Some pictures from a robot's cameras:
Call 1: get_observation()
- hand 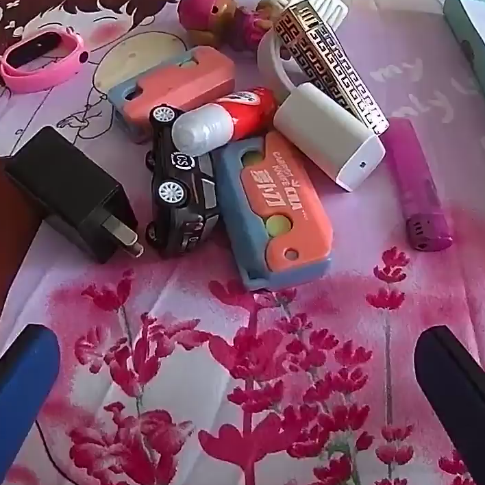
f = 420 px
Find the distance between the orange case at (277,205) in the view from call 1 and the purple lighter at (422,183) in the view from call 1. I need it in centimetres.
7.8
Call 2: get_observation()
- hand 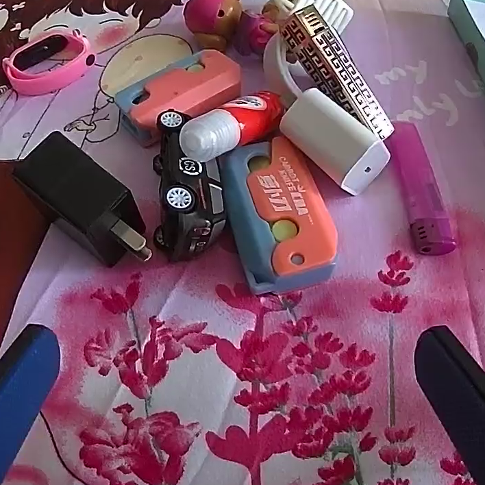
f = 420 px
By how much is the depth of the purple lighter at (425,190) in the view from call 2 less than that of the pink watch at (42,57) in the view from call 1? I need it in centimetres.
8.0
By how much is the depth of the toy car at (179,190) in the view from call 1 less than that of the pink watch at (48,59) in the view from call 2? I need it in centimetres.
11.2
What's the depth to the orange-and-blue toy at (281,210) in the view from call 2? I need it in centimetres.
17.4
